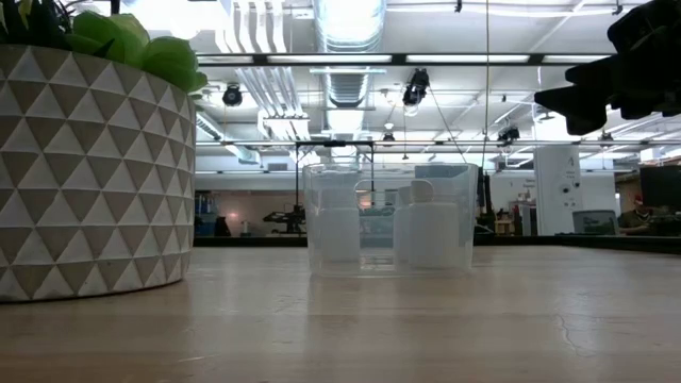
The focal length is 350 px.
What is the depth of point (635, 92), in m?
0.321
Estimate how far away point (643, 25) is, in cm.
35.6
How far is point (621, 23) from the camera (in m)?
0.377
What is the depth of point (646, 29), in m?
0.355
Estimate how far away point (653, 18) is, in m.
0.348
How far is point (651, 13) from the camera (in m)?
0.348
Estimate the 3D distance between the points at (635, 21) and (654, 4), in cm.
1.9
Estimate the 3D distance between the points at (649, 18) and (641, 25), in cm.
1.1
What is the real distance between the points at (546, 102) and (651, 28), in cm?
11.2
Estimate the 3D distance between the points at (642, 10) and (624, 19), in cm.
2.3
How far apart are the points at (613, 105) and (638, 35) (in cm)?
7.2
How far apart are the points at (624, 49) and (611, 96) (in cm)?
5.5
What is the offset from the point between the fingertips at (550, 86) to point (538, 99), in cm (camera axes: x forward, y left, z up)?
2.5, -0.2, -0.7
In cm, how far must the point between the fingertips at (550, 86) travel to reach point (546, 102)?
2.9
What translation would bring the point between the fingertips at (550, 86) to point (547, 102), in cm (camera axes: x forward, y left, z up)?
2.5, -1.1, -1.0
